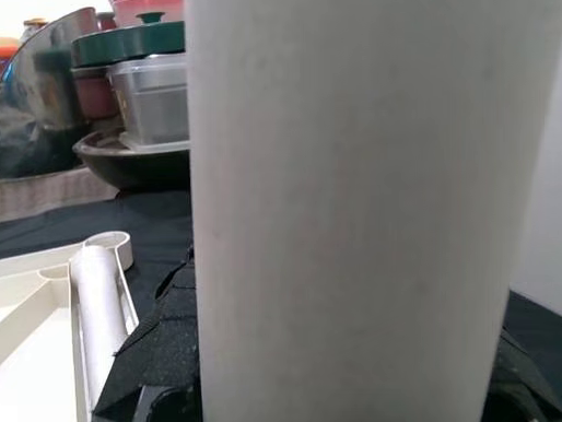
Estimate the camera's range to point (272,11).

4.4cm

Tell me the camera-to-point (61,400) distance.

30.1cm

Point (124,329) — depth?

35.3cm

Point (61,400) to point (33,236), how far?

37.7cm

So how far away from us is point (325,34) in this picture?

4.4cm

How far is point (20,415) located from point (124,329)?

8.8cm

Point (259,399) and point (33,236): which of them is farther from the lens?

point (33,236)

